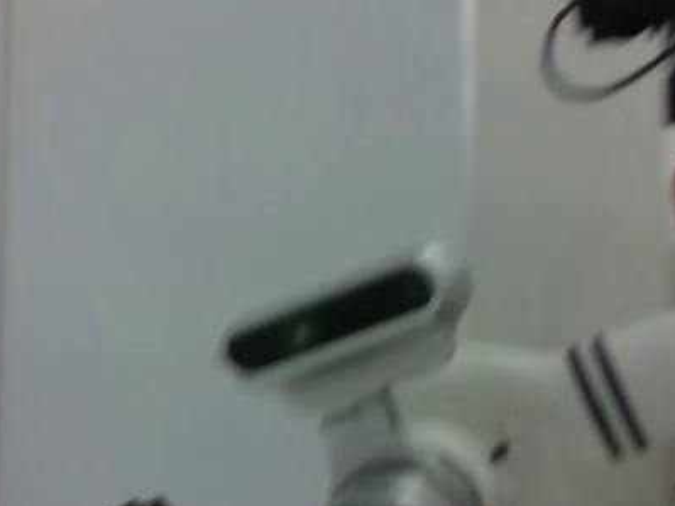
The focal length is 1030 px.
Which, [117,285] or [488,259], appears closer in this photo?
[117,285]

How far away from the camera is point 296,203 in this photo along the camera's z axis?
0.837m

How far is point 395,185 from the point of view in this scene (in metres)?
0.835

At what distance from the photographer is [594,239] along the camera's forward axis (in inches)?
75.17

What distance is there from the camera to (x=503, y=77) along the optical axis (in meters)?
1.979

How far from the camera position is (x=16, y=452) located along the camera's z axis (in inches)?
32.12

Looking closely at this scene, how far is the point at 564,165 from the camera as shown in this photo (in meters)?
1.938

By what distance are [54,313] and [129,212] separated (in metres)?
0.104

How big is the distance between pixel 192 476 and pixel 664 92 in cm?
141.8

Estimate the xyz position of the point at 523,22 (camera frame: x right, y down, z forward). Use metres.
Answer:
(0.345, -0.428, 1.997)

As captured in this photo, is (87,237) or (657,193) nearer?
(87,237)

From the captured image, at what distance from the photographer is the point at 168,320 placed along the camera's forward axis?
0.825m

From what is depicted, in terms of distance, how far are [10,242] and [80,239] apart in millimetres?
60

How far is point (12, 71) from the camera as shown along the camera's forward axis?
2.877 feet

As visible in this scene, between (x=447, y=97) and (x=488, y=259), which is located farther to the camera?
(x=488, y=259)

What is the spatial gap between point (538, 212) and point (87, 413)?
1259mm

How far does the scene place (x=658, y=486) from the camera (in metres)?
1.796

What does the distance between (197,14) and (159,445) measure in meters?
0.361

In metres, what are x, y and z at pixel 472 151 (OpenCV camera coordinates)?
(0.108, -0.081, 0.848)

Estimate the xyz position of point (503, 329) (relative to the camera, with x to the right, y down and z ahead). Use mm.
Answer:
(297, 138, 1875)

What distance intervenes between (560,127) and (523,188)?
0.132m
